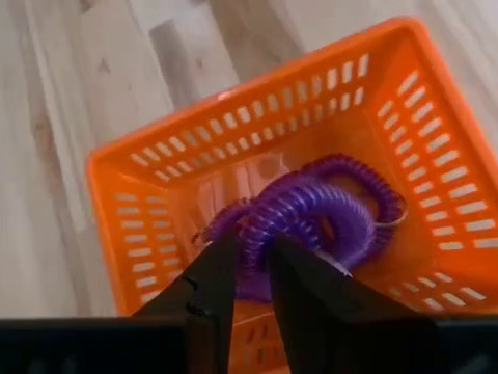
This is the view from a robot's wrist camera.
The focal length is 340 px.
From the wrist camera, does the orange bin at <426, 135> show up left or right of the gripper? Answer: Right.
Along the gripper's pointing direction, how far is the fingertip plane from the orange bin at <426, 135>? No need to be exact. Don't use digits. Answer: Forty-six millimetres.
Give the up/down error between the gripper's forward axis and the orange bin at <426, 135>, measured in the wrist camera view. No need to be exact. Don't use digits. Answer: Up: twenty-seven millimetres.
